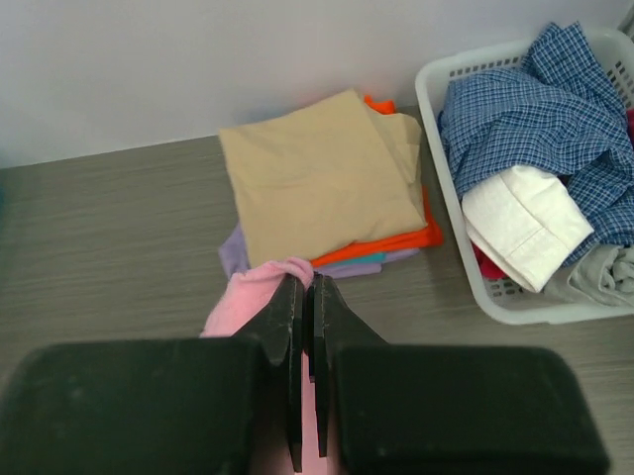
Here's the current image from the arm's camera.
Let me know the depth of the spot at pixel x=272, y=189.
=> 51.9 centimeters
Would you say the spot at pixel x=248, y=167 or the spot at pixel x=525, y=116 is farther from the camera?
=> the spot at pixel x=248, y=167
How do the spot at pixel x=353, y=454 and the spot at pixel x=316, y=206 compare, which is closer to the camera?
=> the spot at pixel x=353, y=454
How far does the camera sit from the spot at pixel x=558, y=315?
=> 37.3 centimeters
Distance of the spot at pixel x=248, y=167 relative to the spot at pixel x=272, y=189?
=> 4.8 centimeters
